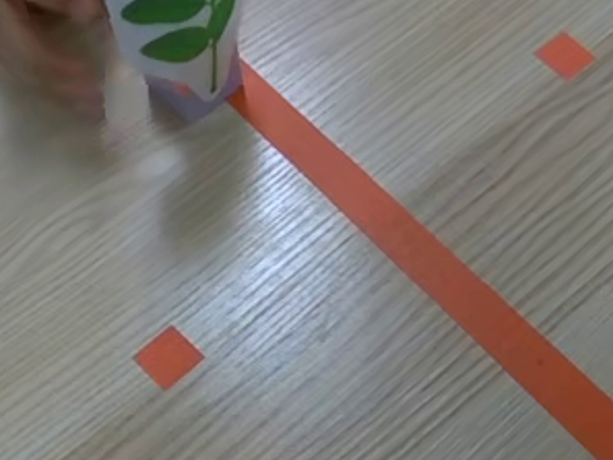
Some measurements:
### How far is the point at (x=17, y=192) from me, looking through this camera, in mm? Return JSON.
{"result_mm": 345}

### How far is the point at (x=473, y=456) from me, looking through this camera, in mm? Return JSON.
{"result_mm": 283}

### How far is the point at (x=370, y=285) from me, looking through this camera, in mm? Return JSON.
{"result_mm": 315}

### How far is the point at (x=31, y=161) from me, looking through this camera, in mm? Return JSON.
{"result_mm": 351}

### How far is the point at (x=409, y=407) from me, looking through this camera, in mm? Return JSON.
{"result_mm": 292}

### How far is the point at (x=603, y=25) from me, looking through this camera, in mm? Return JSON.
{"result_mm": 369}

